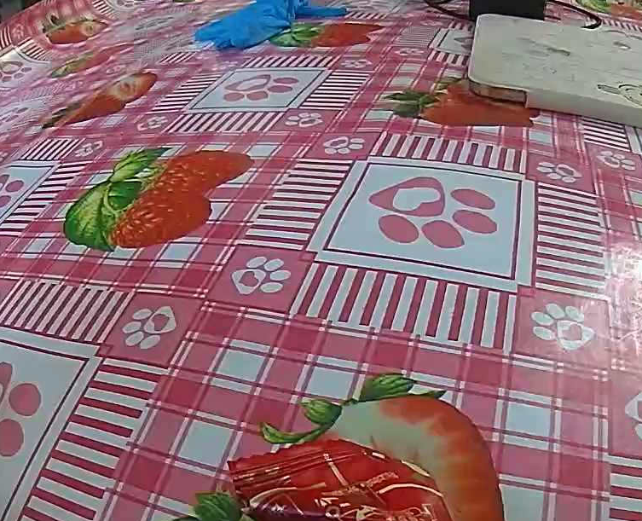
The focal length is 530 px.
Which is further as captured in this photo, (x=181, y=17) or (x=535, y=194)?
(x=181, y=17)

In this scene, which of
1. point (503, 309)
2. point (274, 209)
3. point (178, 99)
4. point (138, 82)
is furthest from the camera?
point (138, 82)

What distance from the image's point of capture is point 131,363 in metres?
0.15

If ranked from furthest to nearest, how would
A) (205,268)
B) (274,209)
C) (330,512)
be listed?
(274,209)
(205,268)
(330,512)

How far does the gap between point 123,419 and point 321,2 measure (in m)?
0.49

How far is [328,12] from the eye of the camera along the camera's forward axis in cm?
45.2

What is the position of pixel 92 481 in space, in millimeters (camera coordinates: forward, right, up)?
(123, -64, -55)

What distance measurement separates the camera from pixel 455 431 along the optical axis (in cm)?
12.3

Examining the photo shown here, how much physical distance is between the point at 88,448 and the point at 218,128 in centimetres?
18.8

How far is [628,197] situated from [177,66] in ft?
1.06

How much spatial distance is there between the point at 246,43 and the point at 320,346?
31.8 cm

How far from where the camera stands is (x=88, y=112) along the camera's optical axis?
1.098 ft

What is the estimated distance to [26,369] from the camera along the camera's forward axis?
0.16 metres

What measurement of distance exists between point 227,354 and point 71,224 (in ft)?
0.40

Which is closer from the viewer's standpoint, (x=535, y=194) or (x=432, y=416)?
(x=432, y=416)

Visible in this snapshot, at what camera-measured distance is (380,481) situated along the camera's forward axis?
3.74 inches

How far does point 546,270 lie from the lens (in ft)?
0.54

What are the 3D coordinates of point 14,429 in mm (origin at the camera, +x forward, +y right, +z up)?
(141, -99, -46)

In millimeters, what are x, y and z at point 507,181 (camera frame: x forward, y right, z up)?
(206, 75, 35)

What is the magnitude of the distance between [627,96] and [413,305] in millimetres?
209

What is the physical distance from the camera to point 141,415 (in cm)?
13.8

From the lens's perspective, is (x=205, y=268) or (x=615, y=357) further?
(x=205, y=268)

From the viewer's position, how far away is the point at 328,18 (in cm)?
44.7
